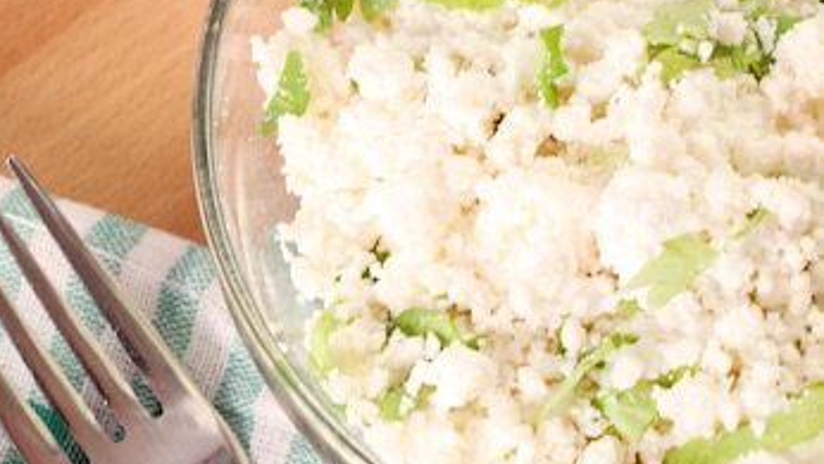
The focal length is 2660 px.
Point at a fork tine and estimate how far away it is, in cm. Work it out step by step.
Position in the image: (108, 293)
Endpoints: (10, 155), (179, 393)
Span in pixels = sqrt((179 - 10)**2 + (393 - 155)**2) = 292 px
True span ~ 4.4 cm
Depth = focal length * true span / span in pixels = 2660 * 4.4 / 292 = 40.1 cm
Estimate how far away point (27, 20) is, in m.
0.44
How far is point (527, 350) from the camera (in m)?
0.36
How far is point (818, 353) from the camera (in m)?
0.35
